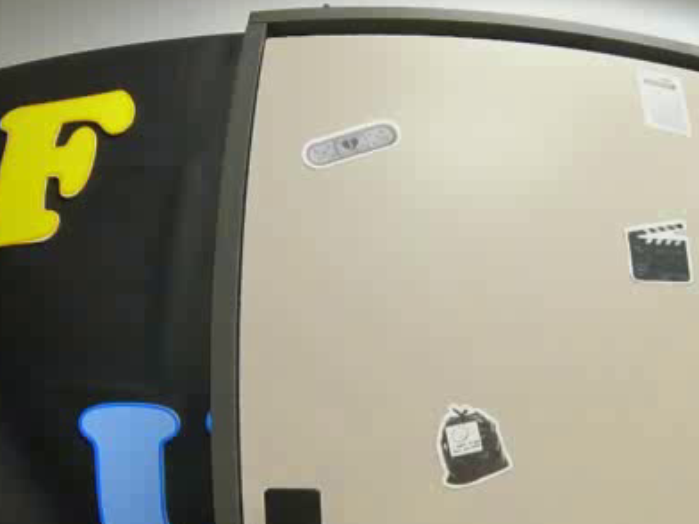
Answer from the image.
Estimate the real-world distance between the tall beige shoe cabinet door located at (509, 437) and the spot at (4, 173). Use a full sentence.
The 3D distance between the tall beige shoe cabinet door located at (509, 437) and the spot at (4, 173) comes to 0.886 meters.
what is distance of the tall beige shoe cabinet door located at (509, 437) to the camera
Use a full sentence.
From the lens, the tall beige shoe cabinet door located at (509, 437) is about 0.317 meters away.
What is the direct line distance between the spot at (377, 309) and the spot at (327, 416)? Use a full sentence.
Going straight from the spot at (377, 309) to the spot at (327, 416) covers 0.077 meters.
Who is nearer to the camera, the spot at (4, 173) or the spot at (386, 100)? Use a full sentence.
Between the spot at (386, 100) and the spot at (4, 173), the nearer to the camera turns out to be the spot at (386, 100).
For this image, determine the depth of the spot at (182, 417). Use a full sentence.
Judging by eye, the spot at (182, 417) is 0.741 meters from the camera.
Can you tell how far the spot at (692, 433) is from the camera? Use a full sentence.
The camera is separated from the spot at (692, 433) by 0.313 meters.
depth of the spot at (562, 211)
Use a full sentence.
In camera coordinates, the spot at (562, 211) has a depth of 0.358 meters.
